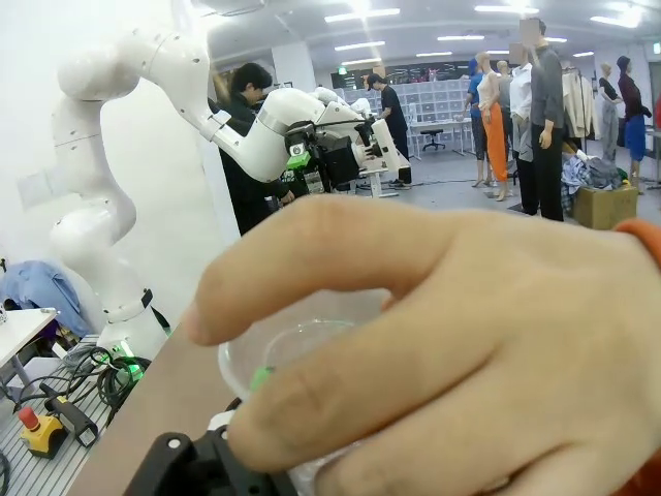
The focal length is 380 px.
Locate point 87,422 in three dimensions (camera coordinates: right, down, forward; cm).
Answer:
(-45.9, 31.4, 58.4)

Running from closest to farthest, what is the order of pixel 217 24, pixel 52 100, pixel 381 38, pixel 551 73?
pixel 52 100 < pixel 551 73 < pixel 217 24 < pixel 381 38

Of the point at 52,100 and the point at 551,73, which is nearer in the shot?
the point at 52,100

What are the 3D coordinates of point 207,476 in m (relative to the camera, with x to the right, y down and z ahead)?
(-0.031, 0.058, 0.086)

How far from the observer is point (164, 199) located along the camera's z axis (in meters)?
1.802

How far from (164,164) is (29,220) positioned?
1145 millimetres

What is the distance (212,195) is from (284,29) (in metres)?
3.737

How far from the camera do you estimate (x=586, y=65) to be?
4.719 metres

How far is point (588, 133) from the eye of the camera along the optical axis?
125.71 inches

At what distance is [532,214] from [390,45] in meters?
3.303

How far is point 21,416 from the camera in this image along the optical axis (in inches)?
20.29

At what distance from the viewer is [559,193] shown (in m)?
2.617

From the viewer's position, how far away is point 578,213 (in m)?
2.776

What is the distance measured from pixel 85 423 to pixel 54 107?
61.9 cm

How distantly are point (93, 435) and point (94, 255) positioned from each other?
1.178ft

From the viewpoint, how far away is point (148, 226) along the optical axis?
1864mm

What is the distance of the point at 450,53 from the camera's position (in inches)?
189.76

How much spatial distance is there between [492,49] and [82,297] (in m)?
5.988

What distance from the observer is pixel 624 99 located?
9.268ft

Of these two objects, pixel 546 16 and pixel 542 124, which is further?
pixel 546 16

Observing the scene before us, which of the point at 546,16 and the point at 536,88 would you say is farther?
the point at 546,16

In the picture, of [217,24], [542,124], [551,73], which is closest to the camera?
[551,73]

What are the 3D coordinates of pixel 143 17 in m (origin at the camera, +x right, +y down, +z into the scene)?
(-0.880, -1.185, 1.415)
